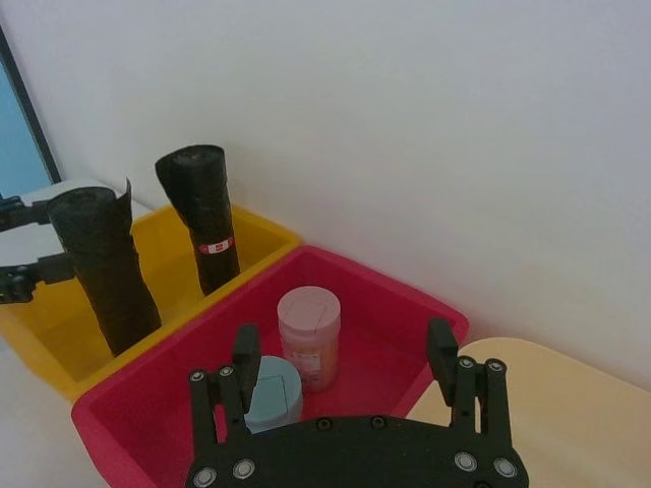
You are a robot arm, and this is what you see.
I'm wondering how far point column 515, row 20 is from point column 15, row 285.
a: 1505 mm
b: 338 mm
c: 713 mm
b

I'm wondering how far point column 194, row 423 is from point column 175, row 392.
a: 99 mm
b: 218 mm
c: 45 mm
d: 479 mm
b

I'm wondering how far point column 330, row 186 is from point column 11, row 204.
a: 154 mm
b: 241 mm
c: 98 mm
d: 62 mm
b

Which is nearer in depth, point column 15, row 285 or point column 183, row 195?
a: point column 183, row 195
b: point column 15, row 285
b

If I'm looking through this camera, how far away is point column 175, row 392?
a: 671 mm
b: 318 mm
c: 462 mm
b

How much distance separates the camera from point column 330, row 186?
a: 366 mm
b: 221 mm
a

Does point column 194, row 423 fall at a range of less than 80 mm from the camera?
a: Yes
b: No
b

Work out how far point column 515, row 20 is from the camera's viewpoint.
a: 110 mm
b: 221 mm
b

